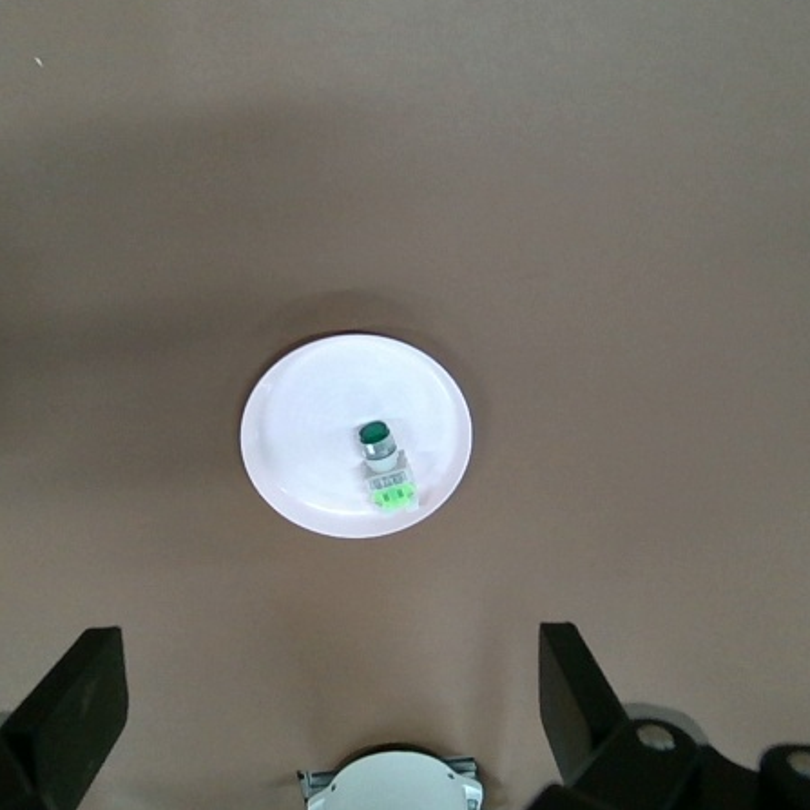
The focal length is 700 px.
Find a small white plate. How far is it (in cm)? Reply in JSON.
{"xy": [341, 383], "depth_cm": 55.2}
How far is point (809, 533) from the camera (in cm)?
63.8
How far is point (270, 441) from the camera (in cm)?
56.9
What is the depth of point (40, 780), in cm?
11.3
